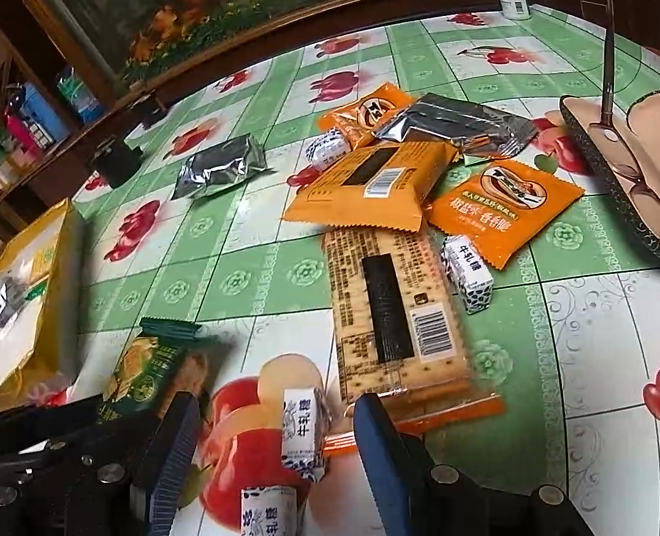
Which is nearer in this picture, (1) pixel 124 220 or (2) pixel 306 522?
(2) pixel 306 522

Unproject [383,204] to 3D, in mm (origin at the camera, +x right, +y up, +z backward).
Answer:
(27, 32, -184)

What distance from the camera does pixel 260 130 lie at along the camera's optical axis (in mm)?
393

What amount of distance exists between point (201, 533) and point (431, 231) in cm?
19.4

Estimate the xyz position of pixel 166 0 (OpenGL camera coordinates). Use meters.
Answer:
(-0.537, 0.997, -1.017)

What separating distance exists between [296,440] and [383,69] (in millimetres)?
417

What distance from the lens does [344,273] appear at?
0.612 ft

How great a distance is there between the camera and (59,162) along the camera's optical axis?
128.8cm

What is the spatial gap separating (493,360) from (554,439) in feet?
0.149

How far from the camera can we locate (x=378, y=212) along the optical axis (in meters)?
0.185

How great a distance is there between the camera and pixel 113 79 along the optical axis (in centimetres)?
125.5

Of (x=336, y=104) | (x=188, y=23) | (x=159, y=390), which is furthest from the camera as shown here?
(x=188, y=23)

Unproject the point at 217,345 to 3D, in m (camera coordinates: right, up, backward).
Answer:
(-0.065, -0.045, -0.208)

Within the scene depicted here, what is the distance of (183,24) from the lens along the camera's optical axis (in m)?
1.097

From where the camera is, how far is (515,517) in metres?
0.064

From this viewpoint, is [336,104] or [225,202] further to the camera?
[336,104]

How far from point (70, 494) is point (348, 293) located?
0.142 m

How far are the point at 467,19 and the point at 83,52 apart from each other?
143.6cm

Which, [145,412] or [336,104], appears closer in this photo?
[145,412]

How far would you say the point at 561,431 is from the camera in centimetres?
12.0

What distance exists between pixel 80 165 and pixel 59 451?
1621mm

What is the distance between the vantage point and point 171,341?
178 mm

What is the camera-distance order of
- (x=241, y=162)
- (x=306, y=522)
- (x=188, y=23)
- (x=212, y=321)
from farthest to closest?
(x=188, y=23) → (x=241, y=162) → (x=212, y=321) → (x=306, y=522)
